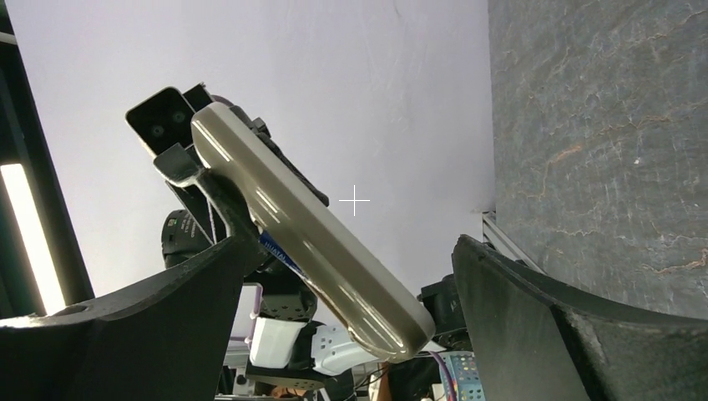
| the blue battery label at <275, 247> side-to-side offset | 29 millimeters left. |
